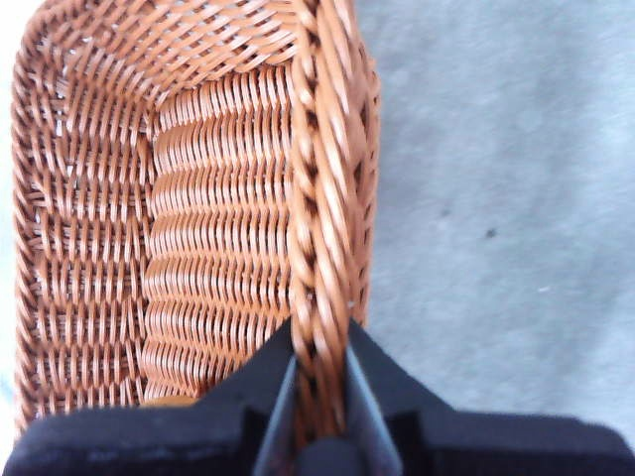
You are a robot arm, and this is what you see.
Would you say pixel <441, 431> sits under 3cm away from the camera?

no

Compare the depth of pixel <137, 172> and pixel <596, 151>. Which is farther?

pixel <137, 172>

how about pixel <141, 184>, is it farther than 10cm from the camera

yes

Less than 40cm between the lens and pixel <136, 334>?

yes

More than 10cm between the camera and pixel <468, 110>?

yes

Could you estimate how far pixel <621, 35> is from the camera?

~20.7cm

